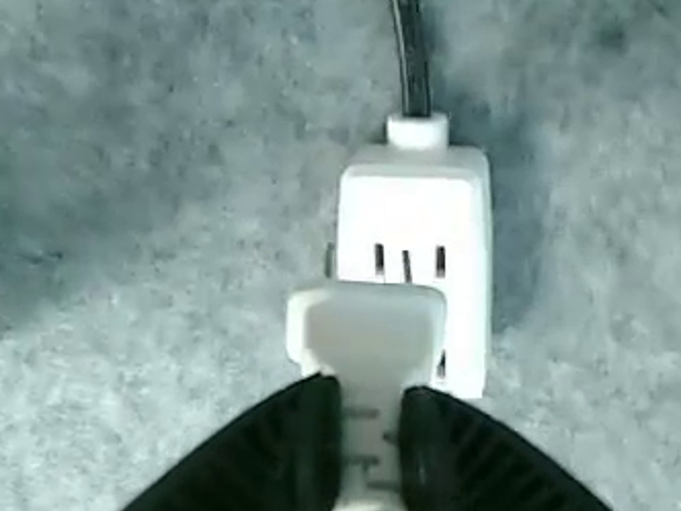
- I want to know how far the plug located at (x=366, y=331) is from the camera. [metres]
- ~0.131m
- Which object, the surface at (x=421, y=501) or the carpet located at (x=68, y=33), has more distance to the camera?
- the carpet located at (x=68, y=33)
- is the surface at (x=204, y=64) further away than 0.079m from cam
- yep
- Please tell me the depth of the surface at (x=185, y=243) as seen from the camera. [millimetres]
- ~205mm
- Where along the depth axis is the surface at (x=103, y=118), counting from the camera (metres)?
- ~0.194m
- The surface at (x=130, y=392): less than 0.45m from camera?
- yep
